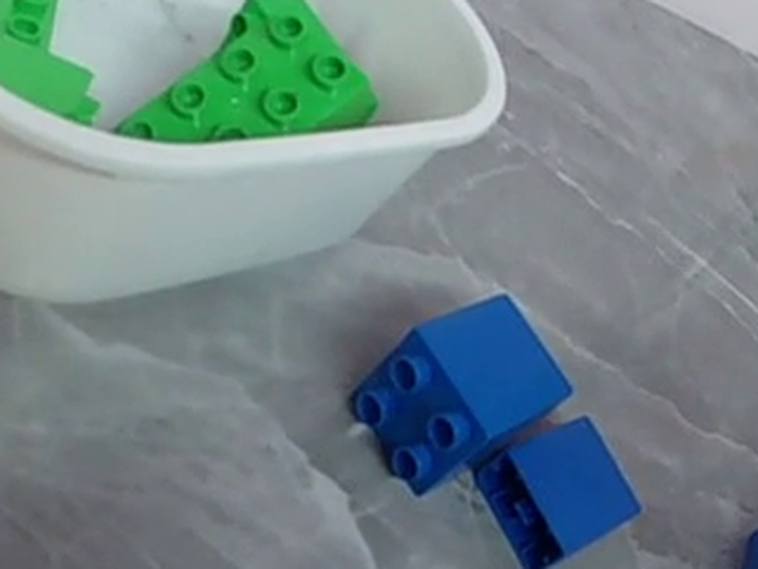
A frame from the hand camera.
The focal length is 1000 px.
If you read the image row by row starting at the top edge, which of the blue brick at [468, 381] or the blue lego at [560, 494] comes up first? the blue brick
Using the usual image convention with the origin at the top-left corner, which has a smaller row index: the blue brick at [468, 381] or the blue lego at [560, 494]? the blue brick
